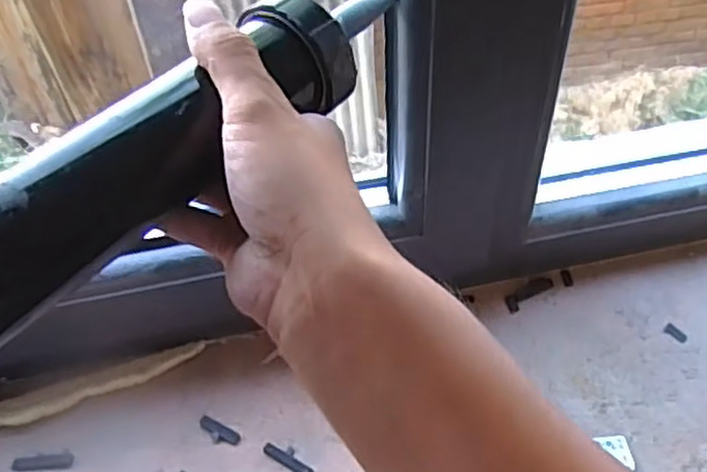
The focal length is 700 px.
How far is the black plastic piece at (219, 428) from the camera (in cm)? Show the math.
Edge pixels: (199, 421), (238, 444)
Actual size ≈ 3.4 cm
Apparent size = √((238 - 199)² + (444 - 421)²) = 45 px
Depth = focal length × actual size / apparent size = 700 × 3.4 / 45 = 52.9 cm
